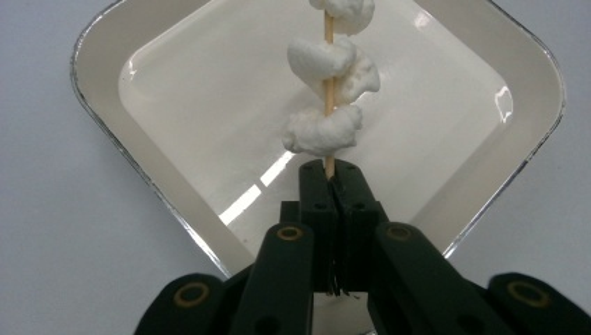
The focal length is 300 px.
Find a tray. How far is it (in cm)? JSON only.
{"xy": [140, 90], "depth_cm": 12.5}
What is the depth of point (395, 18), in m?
0.142
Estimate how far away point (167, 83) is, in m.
0.126
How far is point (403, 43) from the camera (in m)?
0.139
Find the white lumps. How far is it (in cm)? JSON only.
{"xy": [324, 129], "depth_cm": 8.7}
